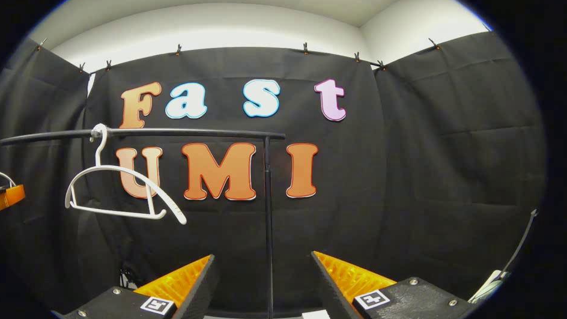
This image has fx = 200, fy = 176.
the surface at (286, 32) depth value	122.3 cm.
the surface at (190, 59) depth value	103.3 cm.
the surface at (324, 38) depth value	128.4 cm.
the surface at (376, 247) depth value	109.3 cm.
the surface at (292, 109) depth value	108.7 cm.
